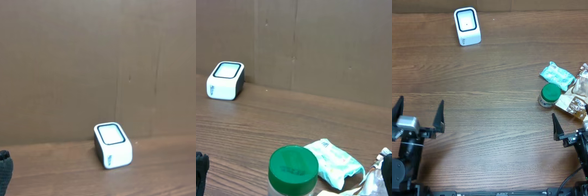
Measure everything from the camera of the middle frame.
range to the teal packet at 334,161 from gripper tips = 24.8cm
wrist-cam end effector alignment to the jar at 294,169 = left by 0.6cm and down by 10.1cm
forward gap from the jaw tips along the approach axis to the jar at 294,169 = 8.9cm
